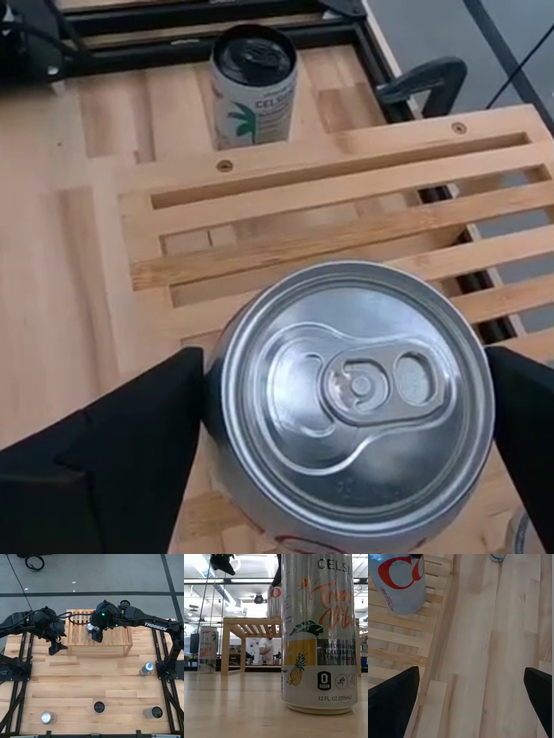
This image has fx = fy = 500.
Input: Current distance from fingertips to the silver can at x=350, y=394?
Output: 1.4 cm
